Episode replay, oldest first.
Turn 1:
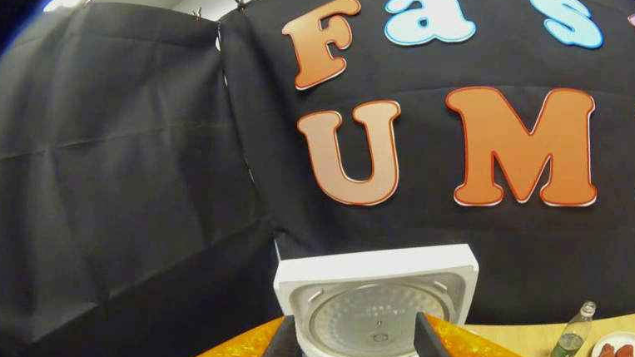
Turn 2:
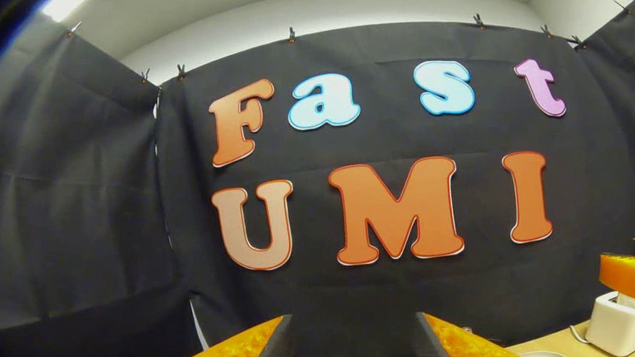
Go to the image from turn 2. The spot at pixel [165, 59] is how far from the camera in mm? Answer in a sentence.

The spot at pixel [165, 59] is at a depth of 1250 millimetres.

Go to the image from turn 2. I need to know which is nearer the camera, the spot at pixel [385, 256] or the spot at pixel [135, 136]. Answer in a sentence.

In the comparison between the spot at pixel [385, 256] and the spot at pixel [135, 136], the closer to the camera is the spot at pixel [385, 256].

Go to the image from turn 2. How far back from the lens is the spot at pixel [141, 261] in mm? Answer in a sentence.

The distance between the lens and the spot at pixel [141, 261] is 726 millimetres.

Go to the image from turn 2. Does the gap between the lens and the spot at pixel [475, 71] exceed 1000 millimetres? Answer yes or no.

no

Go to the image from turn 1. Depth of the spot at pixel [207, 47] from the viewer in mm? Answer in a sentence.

Measured from the camera, the spot at pixel [207, 47] is 933 millimetres away.

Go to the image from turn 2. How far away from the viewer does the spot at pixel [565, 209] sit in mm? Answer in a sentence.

Along the camera's viewing axis, the spot at pixel [565, 209] is 494 millimetres out.

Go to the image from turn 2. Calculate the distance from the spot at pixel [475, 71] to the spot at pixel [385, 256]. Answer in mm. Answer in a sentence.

The estimated distance from the spot at pixel [385, 256] to the spot at pixel [475, 71] is 730 millimetres.

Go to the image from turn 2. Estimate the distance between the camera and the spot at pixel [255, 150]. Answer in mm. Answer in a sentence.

The spot at pixel [255, 150] lies at roughly 894 millimetres from the camera.

